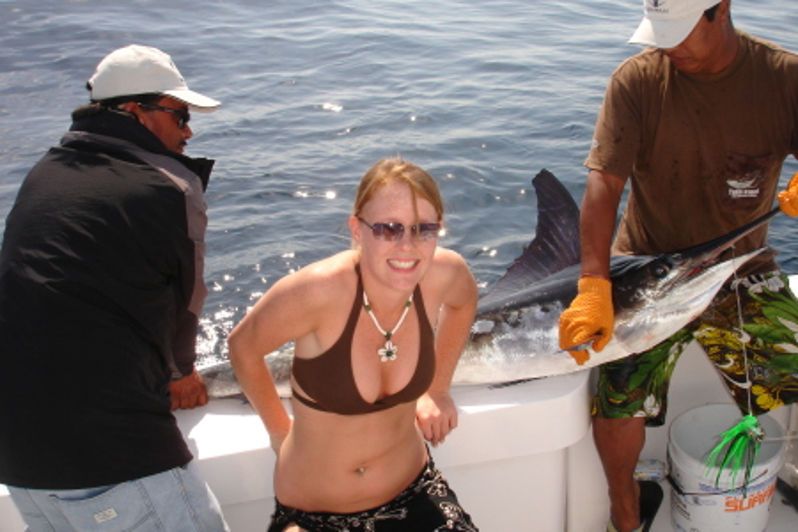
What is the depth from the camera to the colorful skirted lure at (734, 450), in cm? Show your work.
Edge pixels: (753, 415), (730, 488)
Real size across the line of sight ≈ 25.7 cm
Size in pixels = sqrt((753 - 730)^2 + (488 - 415)^2) = 77 px
Focal length ≈ 840 px
Distance from the camera = focal length * real size / size in pixels = 840 * 25.7 / 77 = 280.4 cm
